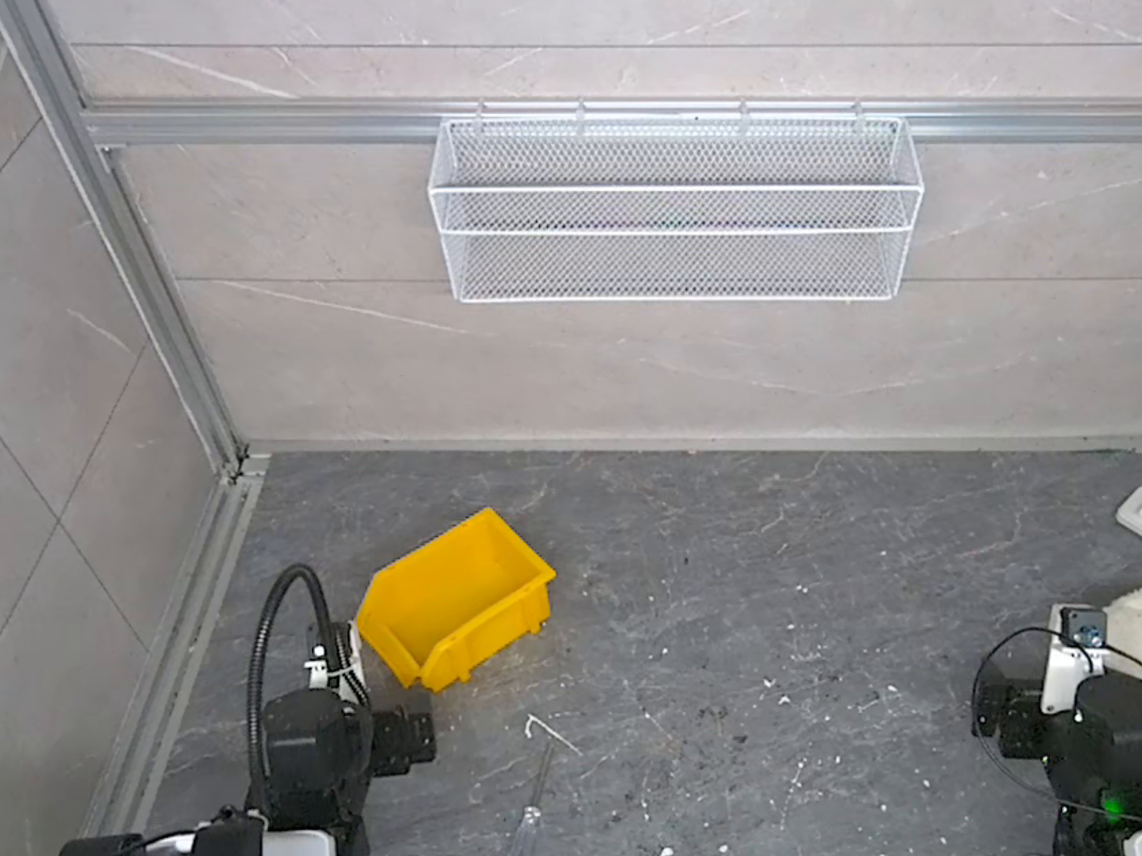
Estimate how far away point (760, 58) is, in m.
0.909
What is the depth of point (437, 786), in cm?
95.1
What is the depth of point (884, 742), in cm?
97.9
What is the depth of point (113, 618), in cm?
103.3
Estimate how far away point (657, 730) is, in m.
0.990
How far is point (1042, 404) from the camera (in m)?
1.235
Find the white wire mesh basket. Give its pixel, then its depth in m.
(583, 219), 1.029 m
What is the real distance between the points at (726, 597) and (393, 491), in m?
0.421
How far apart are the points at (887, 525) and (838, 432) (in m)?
0.168
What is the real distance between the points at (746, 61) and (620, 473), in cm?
48.3
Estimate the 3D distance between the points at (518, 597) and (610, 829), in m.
0.243
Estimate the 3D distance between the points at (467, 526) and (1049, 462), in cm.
71.0
